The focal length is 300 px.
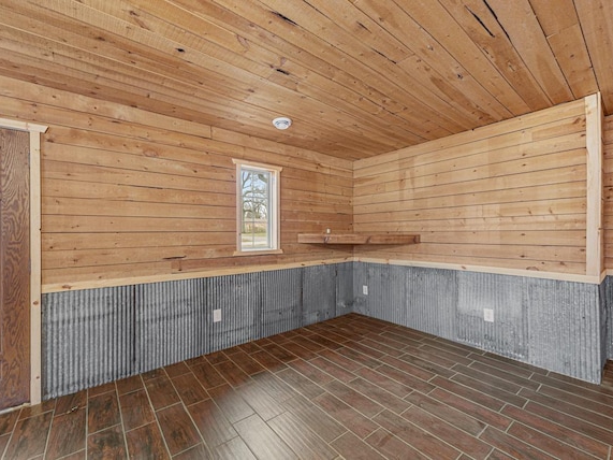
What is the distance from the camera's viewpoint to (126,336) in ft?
8.21

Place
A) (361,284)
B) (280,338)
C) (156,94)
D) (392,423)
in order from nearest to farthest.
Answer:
(392,423), (156,94), (280,338), (361,284)

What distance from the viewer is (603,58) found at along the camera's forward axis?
1925 mm

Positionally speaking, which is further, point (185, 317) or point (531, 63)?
point (185, 317)

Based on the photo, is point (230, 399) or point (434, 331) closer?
point (230, 399)

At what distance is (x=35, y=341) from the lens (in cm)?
213

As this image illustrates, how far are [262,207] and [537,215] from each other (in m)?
2.76

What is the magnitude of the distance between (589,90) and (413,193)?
1.75m

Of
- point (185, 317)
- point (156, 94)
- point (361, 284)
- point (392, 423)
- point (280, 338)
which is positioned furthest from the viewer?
point (361, 284)

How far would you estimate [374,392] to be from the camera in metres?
2.27

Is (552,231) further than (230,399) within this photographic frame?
Yes

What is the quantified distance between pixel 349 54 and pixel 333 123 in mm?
1119

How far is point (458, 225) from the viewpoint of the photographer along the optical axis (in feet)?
10.8

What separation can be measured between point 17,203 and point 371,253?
3.68 meters

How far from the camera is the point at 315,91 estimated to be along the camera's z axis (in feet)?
7.49

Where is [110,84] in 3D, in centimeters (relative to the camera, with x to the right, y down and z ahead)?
(-144, -106, 214)

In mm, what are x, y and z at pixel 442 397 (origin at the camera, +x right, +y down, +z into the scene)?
(1012, 1239, 2205)

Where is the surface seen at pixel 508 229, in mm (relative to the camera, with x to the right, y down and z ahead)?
(1969, -5, 2906)

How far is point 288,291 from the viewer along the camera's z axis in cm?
360

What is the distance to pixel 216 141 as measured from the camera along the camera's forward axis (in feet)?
9.97

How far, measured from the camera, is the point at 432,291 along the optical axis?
3478mm

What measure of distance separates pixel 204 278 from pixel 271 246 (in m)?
0.91

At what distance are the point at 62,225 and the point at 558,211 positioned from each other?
4.09 meters
